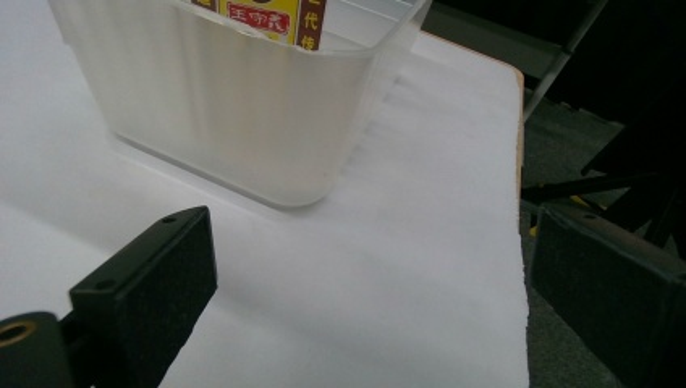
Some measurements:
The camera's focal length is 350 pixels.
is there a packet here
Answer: yes
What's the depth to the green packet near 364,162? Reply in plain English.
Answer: This photo doesn't show any green packet.
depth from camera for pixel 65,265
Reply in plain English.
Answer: It's about 140 millimeters away.
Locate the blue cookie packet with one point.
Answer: This image doesn't seem to have a blue cookie packet in it.
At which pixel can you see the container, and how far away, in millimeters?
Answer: 245,113, 139 millimeters
